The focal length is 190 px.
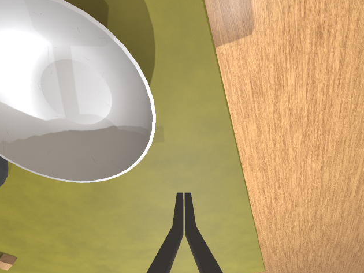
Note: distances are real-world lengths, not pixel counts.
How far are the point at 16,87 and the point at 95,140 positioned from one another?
9.3cm

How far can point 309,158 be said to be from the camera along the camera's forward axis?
50.42 inches

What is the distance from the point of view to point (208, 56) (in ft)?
0.629

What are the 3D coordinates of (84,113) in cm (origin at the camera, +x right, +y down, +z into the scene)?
(-11.4, -2.7, 22.1)

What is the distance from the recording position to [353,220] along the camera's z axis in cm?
168.7

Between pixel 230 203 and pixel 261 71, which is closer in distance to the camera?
pixel 230 203

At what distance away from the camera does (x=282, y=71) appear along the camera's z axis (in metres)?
0.956

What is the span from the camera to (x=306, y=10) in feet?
2.675

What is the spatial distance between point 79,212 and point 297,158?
1348 millimetres

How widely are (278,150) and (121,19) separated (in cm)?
128.4

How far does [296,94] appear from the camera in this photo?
102.5cm

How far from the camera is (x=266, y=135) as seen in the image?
116.9cm

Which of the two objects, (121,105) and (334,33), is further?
(334,33)

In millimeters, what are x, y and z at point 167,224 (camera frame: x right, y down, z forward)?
(-27, 166, 355)

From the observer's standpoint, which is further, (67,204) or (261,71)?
(261,71)

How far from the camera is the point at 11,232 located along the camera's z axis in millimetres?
364

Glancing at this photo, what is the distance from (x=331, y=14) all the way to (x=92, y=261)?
1.247m

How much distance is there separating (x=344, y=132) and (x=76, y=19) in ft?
4.875

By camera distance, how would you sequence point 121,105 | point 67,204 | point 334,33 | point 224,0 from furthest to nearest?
point 334,33, point 224,0, point 67,204, point 121,105

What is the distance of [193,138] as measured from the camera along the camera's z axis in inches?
9.73

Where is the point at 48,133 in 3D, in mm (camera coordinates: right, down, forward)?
(-158, -4, 225)

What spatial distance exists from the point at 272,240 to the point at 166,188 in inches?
80.76

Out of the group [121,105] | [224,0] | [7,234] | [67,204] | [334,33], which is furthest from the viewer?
[334,33]
